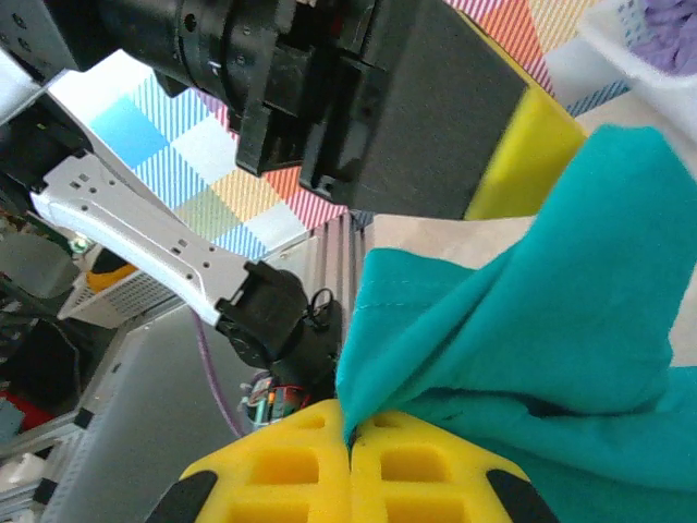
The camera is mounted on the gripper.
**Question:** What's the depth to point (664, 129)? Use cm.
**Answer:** 45.9 centimetres

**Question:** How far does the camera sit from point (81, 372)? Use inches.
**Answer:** 119.6 inches

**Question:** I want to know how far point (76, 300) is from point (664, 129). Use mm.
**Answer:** 1085 millimetres

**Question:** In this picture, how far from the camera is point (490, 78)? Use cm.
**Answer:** 10.0 centimetres

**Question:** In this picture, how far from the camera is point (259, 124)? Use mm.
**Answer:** 125 millimetres

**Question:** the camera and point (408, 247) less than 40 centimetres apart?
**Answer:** no

